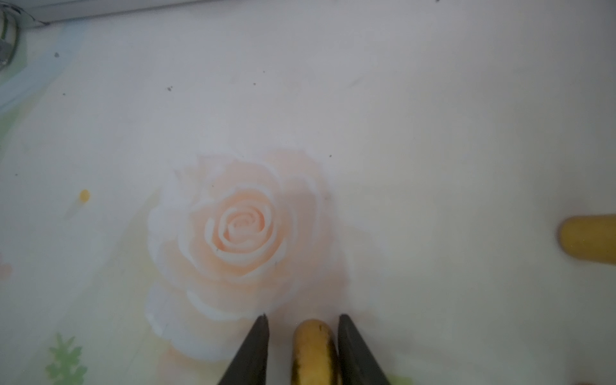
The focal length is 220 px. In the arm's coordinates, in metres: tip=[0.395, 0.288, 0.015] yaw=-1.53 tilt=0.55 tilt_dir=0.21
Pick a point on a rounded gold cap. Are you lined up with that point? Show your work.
Rounded gold cap: pixel (313, 349)
Spot straight below the gripper: (303, 324)
Offset right in the image ≈ 0.005 m
Offset up in the image ≈ -0.003 m
Image right, in the arm's axes = (cos(yaw), sin(yaw)) = (cos(-1.53), sin(-1.53)) = (0.041, -0.999)
Image up, in the arm's axes = (-sin(yaw), cos(yaw)) = (0.999, 0.041)
Move = offset right * image right + offset up * image up = 0.005 * (0.041, -0.999) + (-0.003) * (0.999, 0.041) = (-0.003, -0.005) m
New position = tip + move = (0.395, 0.288) + (-0.003, -0.005) = (0.392, 0.283) m
Length of the move = sqrt((-0.003)^2 + (-0.005)^2) = 0.006 m
Lined up (within 0.02 m)? 0.006 < 0.02, so yes
